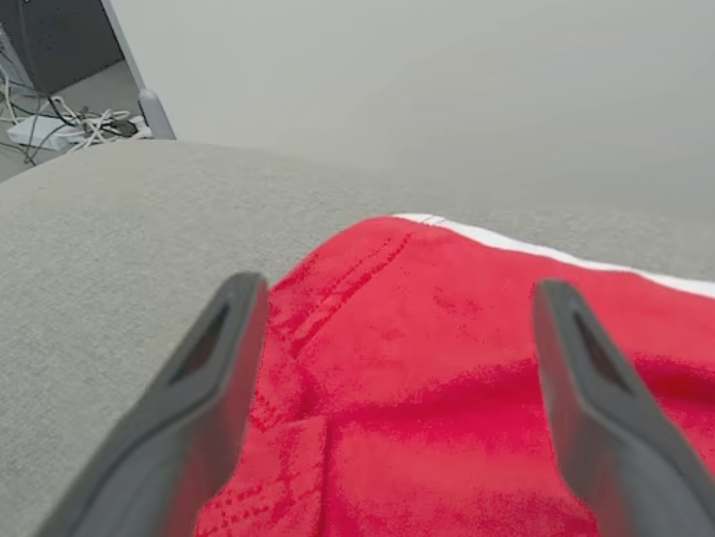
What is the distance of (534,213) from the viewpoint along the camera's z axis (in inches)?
13.70

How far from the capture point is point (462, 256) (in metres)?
0.201

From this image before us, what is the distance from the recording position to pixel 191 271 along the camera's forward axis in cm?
35.1

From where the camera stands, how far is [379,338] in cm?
17.9

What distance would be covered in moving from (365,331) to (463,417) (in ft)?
0.129

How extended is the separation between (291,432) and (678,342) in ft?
0.298

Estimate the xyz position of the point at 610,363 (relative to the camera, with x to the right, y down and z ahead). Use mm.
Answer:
(33, 12, 87)

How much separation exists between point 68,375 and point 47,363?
0.018 metres

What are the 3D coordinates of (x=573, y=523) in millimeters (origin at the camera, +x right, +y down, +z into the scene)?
(41, 49, 128)

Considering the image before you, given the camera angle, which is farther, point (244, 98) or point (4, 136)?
point (4, 136)

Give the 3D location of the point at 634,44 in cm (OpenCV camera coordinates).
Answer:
(23.3, -18.9, 55.0)

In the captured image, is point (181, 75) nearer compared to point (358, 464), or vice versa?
point (358, 464)

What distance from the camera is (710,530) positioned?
6.4cm

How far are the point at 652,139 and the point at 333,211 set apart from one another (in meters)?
0.348

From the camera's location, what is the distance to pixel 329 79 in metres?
0.818

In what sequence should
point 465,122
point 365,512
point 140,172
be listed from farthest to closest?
point 465,122
point 140,172
point 365,512

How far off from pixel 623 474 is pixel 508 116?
2.098ft

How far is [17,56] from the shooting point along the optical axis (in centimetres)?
194.6

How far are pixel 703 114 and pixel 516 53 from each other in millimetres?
179

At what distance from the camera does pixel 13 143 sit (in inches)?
75.99

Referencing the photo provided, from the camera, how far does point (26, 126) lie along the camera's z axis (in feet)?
6.311

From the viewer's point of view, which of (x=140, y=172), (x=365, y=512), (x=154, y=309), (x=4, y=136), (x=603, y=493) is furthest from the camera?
(x=4, y=136)

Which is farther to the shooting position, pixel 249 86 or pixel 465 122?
pixel 249 86
